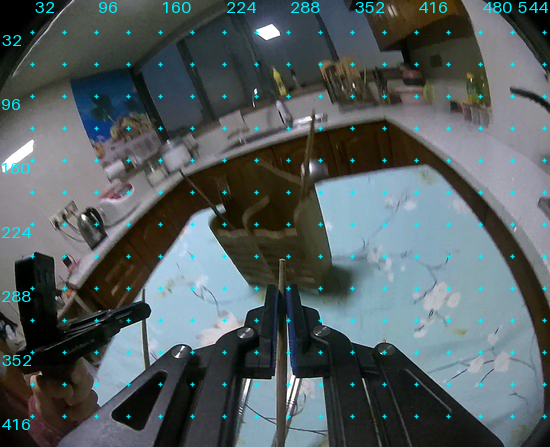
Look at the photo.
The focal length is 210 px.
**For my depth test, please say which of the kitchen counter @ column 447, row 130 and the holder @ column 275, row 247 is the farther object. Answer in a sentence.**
Of the kitchen counter @ column 447, row 130 and the holder @ column 275, row 247, the one sitting further away is the kitchen counter.

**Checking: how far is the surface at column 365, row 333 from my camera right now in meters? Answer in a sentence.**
The estimated depth of the surface at column 365, row 333 from the camera is 0.22 metres.

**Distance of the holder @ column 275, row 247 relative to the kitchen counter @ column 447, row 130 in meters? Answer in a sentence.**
The 3D distance between the kitchen counter @ column 447, row 130 and the holder @ column 275, row 247 comes to 0.76 metres.

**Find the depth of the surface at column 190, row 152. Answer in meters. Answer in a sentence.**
The distance from the camera to the surface at column 190, row 152 comes out to 1.85 metres.

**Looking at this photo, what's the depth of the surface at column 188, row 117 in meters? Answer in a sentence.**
The surface at column 188, row 117 lies at roughly 1.85 metres from the camera.

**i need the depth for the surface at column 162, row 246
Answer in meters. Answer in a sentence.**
The distance between the lens and the surface at column 162, row 246 is 1.21 metres.

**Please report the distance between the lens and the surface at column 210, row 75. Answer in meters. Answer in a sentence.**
The camera is separated from the surface at column 210, row 75 by 1.54 metres.

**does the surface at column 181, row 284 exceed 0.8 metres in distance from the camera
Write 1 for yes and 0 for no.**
0

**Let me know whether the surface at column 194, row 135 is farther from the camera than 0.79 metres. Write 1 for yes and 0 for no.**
1

